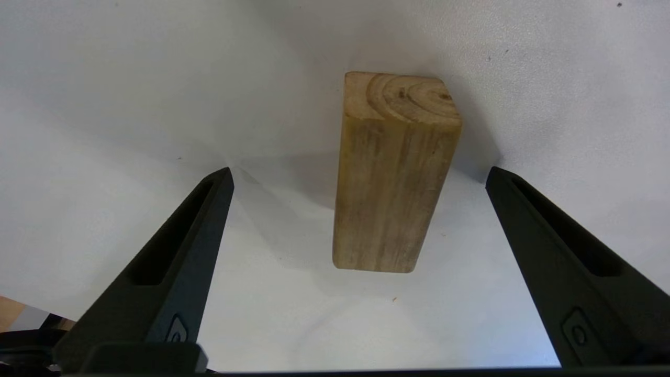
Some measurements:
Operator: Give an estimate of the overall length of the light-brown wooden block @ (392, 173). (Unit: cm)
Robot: Looks like 6.4 cm.
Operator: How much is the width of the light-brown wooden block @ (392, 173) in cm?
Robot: Somewhere near 2.9 cm.
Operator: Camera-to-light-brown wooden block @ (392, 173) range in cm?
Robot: Maybe 9.0 cm.
